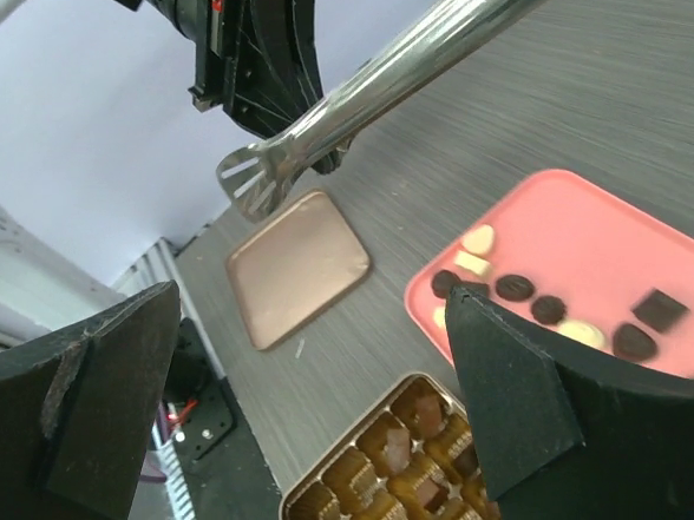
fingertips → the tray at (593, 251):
377 millimeters
